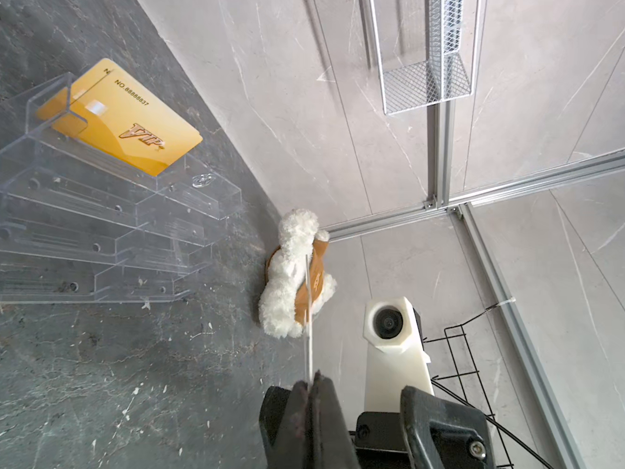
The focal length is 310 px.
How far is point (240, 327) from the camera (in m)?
0.492
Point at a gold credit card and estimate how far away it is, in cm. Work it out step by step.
Pixel: (132, 128)
Endpoints: (115, 156), (148, 90)
Apparent size = √((148 − 115)² + (156 − 90)²) = 74 px
Physical size ≈ 5.1 cm
Depth = focal length × physical size ÷ apparent size = 310 × 5.1 ÷ 74 = 21.4 cm
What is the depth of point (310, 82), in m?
0.561
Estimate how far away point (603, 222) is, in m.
0.760
